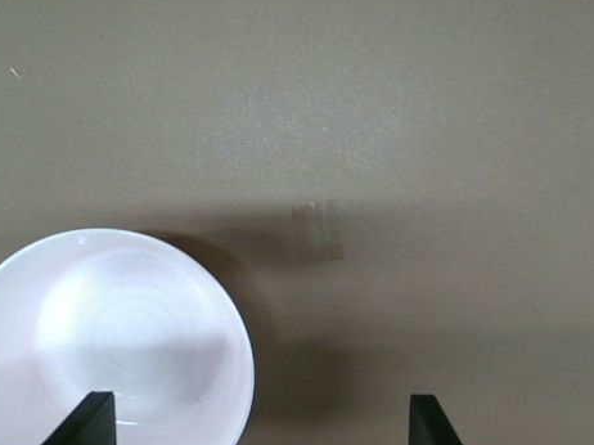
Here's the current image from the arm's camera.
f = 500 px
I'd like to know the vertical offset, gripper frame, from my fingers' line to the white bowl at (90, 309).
1.1 cm up
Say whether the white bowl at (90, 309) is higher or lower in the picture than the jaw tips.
higher
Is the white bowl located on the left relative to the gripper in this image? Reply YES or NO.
YES
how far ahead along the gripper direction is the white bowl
7.2 cm
